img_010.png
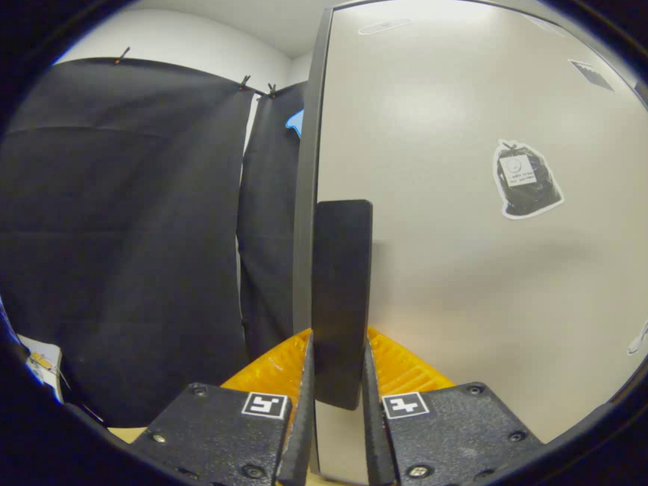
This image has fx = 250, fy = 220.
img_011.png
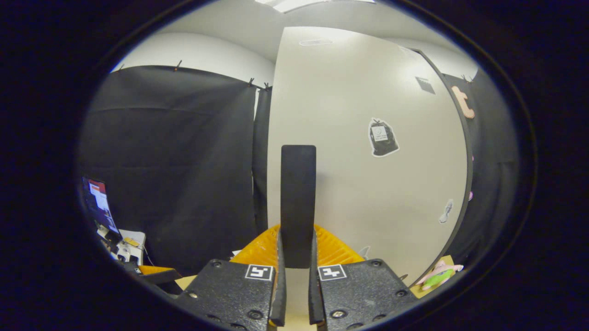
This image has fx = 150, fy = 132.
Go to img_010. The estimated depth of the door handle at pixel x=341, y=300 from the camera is 12.4 centimetres.
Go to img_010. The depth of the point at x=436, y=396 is 6.0 centimetres.
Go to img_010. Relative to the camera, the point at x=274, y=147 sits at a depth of 93.0 centimetres.
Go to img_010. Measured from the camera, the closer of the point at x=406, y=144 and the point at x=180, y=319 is the point at x=406, y=144.
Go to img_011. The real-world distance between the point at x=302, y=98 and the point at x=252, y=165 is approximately 93.8 centimetres.
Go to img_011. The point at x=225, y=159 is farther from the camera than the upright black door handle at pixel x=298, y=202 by 75.6 centimetres.
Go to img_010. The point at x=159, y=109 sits 60.5 centimetres from the camera.
